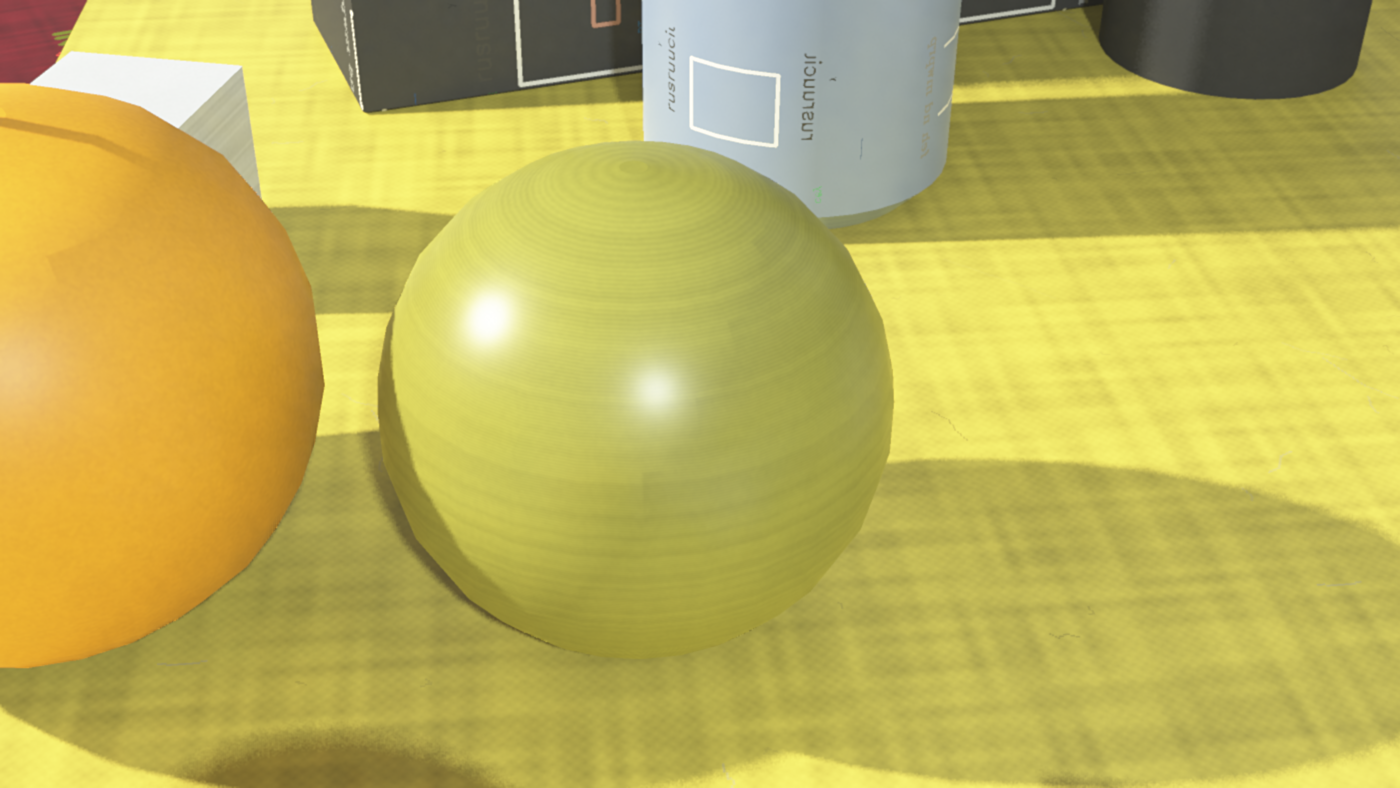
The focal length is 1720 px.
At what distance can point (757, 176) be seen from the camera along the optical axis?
214mm

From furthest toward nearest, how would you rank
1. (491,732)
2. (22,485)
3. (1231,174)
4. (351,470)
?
1. (1231,174)
2. (351,470)
3. (491,732)
4. (22,485)

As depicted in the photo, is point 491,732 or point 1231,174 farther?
point 1231,174

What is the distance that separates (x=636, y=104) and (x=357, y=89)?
0.06 metres

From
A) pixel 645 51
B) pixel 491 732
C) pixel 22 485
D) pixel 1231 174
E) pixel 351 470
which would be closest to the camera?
pixel 22 485

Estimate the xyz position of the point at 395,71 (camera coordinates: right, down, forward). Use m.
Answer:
(-0.066, -0.070, 0.374)

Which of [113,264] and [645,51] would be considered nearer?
[113,264]

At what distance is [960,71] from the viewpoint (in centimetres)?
39.9

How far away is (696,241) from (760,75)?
121 millimetres

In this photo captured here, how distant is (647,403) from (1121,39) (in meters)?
0.25

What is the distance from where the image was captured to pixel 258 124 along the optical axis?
37.2 centimetres

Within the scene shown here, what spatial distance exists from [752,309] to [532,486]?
0.03m

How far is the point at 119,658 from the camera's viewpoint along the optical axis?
0.23 m

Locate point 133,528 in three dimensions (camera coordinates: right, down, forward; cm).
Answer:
(-6.6, 1.6, 20.0)

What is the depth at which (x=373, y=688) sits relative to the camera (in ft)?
0.75

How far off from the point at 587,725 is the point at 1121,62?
0.24 metres

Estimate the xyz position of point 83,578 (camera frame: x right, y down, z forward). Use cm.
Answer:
(-7.2, 2.1, 20.0)

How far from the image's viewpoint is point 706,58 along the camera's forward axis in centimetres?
31.4

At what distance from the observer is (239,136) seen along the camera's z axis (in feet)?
1.04

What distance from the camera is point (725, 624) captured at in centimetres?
21.0

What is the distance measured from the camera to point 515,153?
1.186 feet

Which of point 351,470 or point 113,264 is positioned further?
point 351,470
